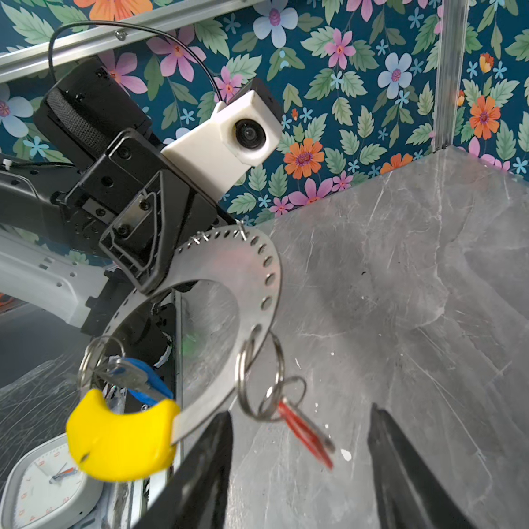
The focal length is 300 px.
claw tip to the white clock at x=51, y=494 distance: 421 millimeters.
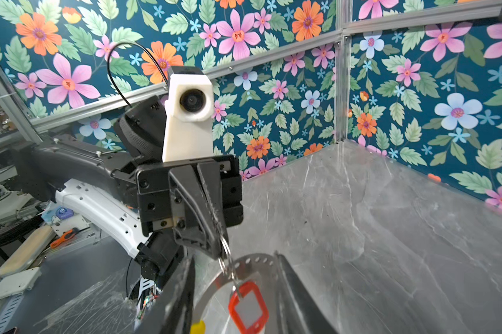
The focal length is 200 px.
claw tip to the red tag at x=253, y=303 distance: 33 millimeters.
